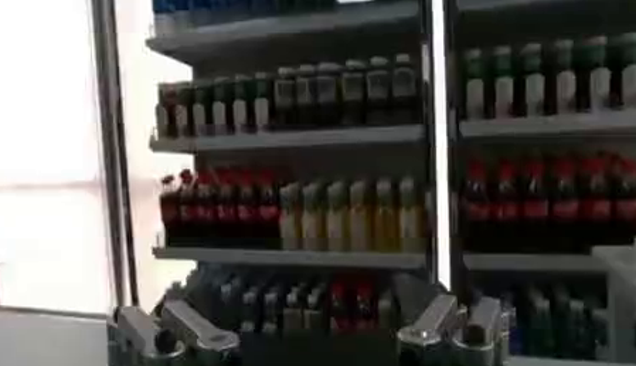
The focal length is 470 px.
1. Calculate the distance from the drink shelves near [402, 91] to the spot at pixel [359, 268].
It comes to 0.59 m.
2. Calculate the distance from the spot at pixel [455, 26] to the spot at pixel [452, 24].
It comes to 0.03 m.
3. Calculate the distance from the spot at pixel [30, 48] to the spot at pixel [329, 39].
It comes to 1.84 m.
